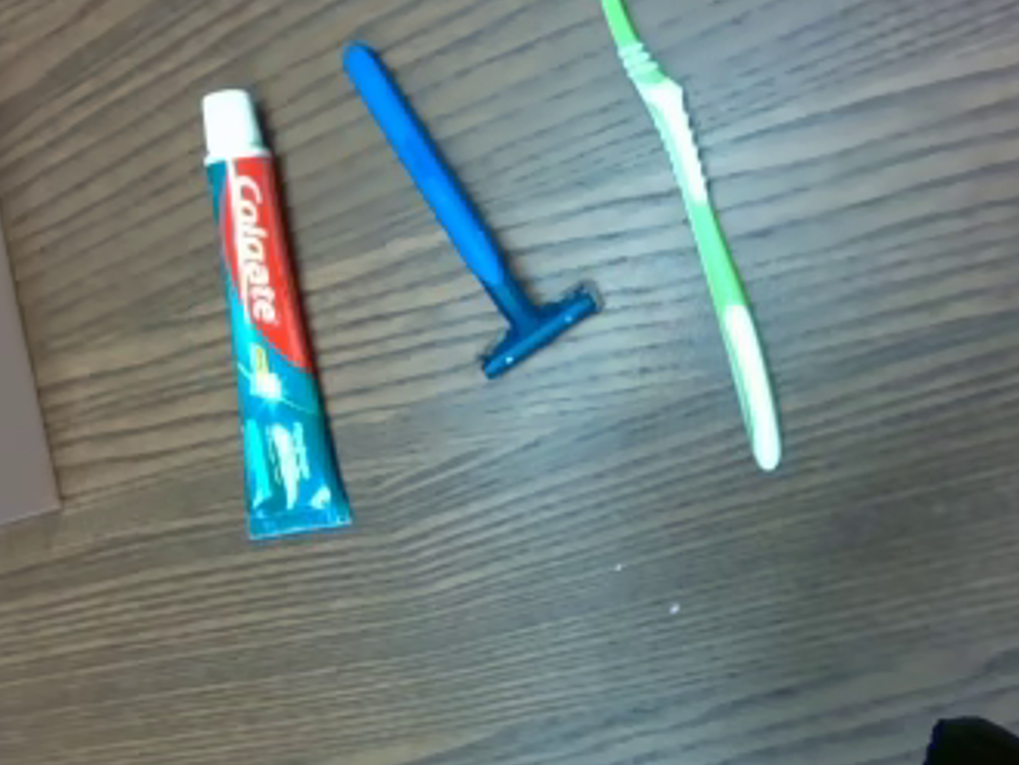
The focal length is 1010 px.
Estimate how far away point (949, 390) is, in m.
0.284
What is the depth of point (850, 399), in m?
0.292
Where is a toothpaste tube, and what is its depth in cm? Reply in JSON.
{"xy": [301, 504], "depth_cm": 33.2}
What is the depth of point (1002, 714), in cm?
28.6
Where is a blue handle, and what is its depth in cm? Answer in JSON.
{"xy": [378, 90], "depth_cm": 31.5}
